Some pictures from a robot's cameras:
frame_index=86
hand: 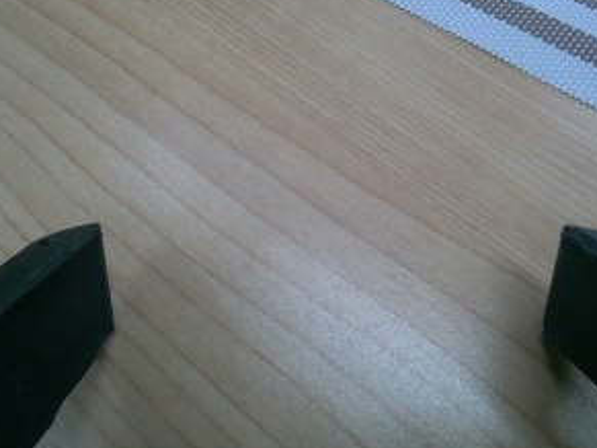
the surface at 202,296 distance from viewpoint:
100 mm.
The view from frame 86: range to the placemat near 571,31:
135 mm.
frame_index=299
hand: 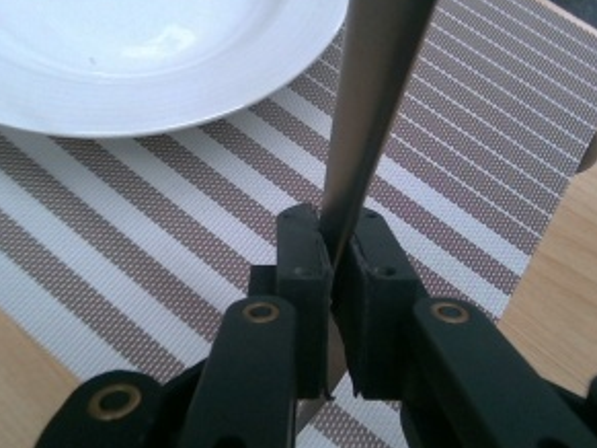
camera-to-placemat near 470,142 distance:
217 mm.
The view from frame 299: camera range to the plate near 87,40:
197 mm.
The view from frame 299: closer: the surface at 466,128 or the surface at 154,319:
The surface at 154,319.
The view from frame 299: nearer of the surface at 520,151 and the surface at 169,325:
The surface at 169,325.
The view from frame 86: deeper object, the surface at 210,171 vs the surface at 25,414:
The surface at 210,171.
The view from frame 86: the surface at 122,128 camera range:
118 mm.
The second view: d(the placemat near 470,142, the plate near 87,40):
186 mm.
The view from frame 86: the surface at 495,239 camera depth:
107 mm.
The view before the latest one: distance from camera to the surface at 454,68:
129 mm.
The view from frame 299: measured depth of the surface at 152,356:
163 mm.
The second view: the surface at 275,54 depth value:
179 mm.
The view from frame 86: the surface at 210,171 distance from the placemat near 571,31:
117 mm.
